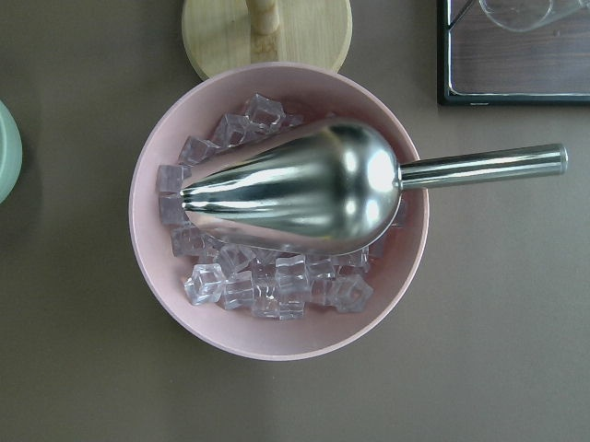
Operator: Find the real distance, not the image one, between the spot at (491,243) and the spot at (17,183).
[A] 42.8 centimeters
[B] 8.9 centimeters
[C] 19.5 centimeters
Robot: A
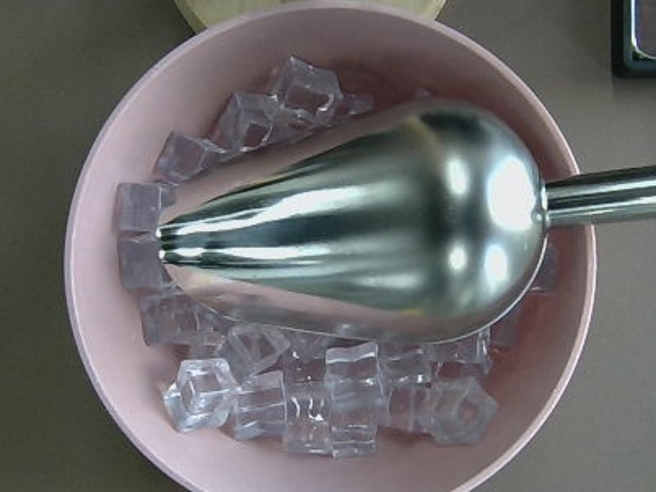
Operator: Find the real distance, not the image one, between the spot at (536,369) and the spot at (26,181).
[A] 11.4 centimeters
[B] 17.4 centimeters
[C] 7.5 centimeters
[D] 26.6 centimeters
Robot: D
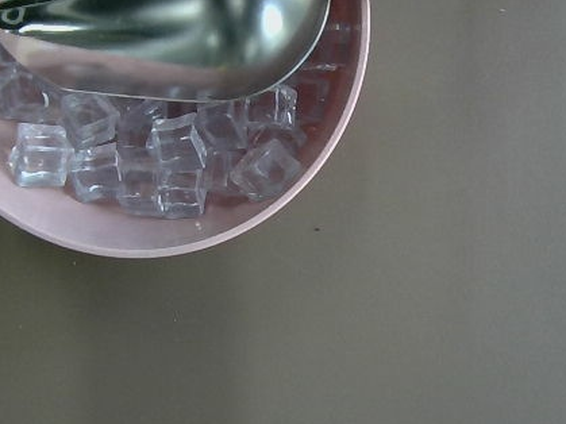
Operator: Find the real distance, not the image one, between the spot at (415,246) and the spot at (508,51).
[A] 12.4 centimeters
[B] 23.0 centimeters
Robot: A
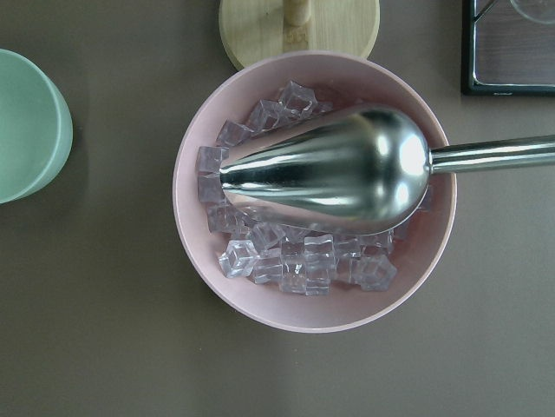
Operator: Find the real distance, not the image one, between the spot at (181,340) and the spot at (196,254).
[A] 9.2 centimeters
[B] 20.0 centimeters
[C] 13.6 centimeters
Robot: C
